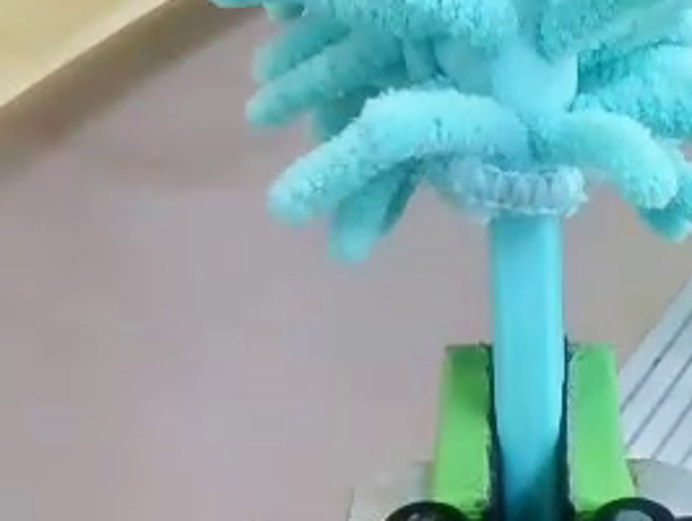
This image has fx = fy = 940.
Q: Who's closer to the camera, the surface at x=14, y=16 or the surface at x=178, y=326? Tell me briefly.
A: Should be the surface at x=14, y=16.
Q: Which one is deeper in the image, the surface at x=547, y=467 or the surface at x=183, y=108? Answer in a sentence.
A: The surface at x=183, y=108 is more distant.
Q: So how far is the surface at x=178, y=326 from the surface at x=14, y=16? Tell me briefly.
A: ~0.245 m
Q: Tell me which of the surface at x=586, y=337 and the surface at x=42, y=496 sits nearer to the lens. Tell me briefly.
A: Looks like the surface at x=42, y=496.
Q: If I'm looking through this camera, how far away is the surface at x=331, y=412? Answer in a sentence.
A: I'd say 0.681 m.
